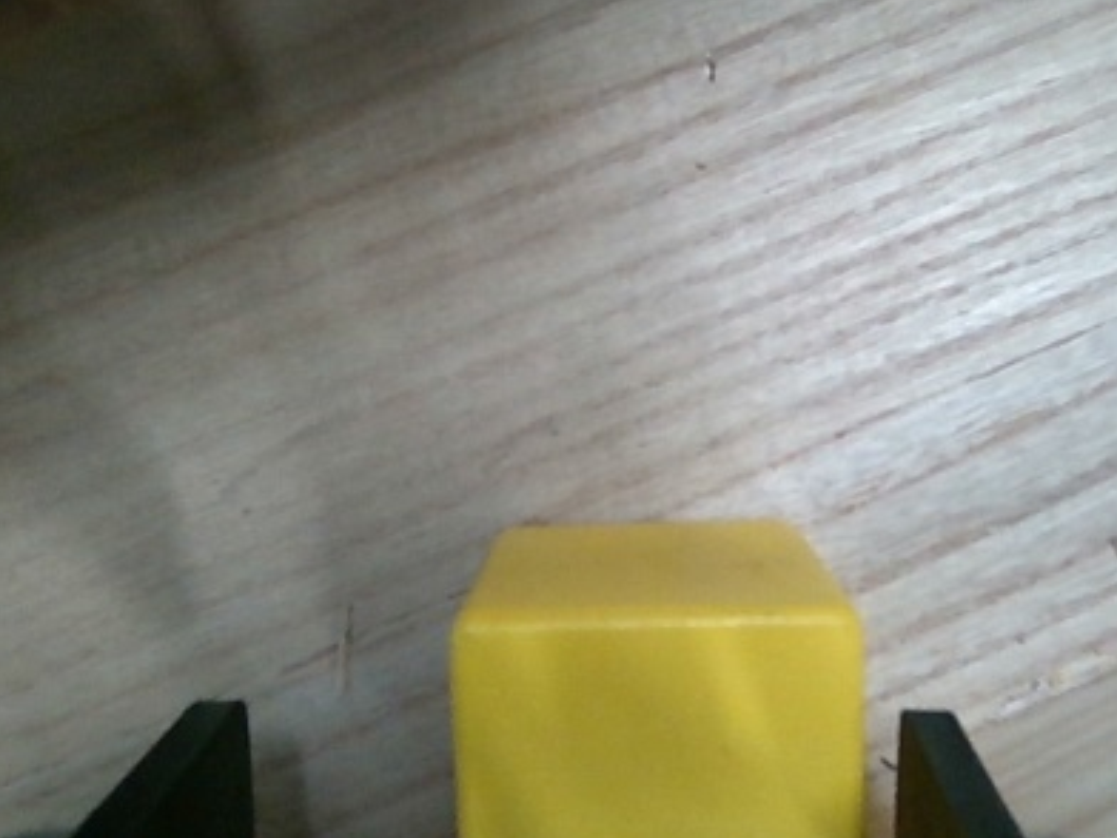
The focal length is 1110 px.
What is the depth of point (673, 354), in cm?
17.8
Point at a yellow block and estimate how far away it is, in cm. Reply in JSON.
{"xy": [659, 679], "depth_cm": 13.1}
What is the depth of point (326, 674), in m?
0.178
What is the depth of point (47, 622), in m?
0.175
